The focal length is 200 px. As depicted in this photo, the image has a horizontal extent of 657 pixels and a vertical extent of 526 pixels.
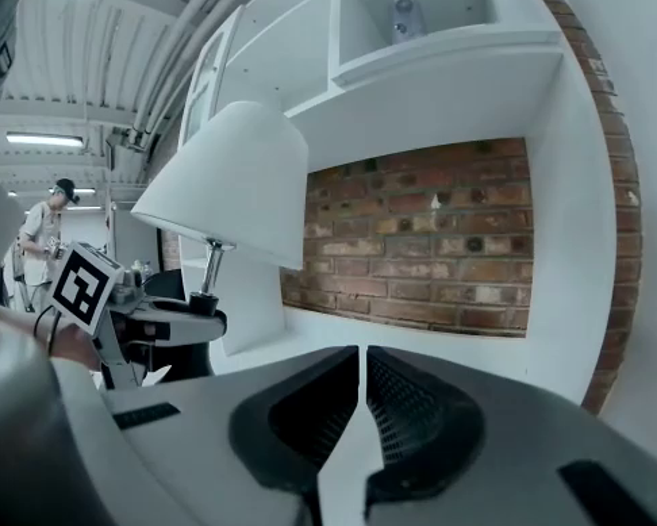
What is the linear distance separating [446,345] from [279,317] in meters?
0.511

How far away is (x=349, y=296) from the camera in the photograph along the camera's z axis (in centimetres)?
62.4

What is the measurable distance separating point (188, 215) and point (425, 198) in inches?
18.42

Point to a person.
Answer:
[49, 219]

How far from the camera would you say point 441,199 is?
42.2 centimetres

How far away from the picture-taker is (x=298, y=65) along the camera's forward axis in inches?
17.74

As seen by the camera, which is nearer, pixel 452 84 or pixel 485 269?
pixel 452 84

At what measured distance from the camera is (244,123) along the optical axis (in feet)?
0.563

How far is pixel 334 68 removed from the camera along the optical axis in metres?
0.205

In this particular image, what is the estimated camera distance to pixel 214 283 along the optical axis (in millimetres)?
250

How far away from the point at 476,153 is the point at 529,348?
0.441 m

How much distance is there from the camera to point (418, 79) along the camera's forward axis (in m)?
0.178

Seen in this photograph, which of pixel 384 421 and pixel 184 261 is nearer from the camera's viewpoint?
pixel 384 421

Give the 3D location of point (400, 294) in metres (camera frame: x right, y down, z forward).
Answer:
(0.190, 0.085, 0.521)

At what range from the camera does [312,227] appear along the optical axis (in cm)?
67.4

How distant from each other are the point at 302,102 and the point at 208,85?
0.962 ft

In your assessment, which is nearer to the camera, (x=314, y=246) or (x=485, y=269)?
(x=485, y=269)

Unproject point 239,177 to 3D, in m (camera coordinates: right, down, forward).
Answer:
(-0.082, -0.075, 0.176)
